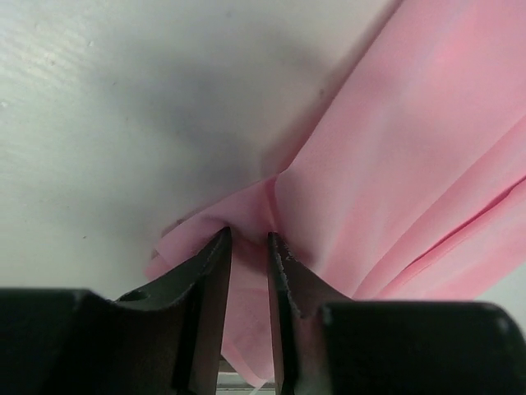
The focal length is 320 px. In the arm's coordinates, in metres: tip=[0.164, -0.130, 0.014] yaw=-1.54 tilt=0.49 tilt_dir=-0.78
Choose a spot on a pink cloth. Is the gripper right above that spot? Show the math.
Pink cloth: at (400, 201)
Spot straight below the gripper: (245, 232)
Gap right in the picture ~ 0.086 m
Gap up in the picture ~ 0.002 m
Picture right, in the arm's axes = (cos(yaw), sin(yaw)) = (cos(-1.54), sin(-1.54)) = (0.031, -1.000)
Picture up, in the arm's axes = (-sin(yaw), cos(yaw)) = (1.000, 0.031)
Move = gap right * picture right + gap up * picture up = 0.086 * (0.031, -1.000) + 0.002 * (1.000, 0.031) = (0.005, -0.086) m
New position = tip + move = (0.164, -0.130) + (0.005, -0.086) = (0.169, -0.216) m
Length of the move = sqrt(0.005**2 + (-0.086)**2) = 0.086 m
Lined up (within 0.02 m)? 0.086 >= 0.02, so no
